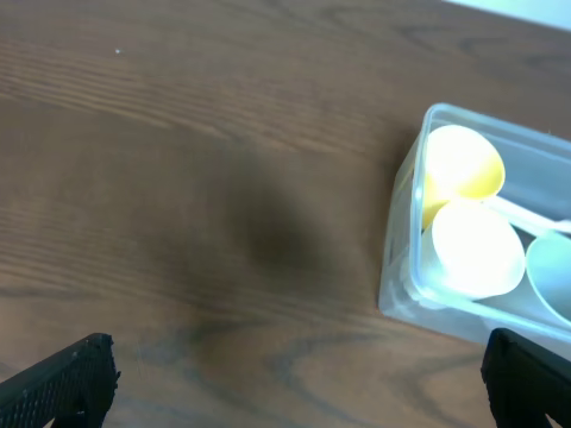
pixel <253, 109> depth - 43.4 cm
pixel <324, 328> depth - 33.4 cm
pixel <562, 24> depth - 61.0 cm
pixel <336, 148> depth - 42.9 cm
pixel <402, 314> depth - 33.4 cm
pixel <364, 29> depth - 53.5 cm
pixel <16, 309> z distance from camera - 30.2 cm
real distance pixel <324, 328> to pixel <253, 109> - 24.8 cm
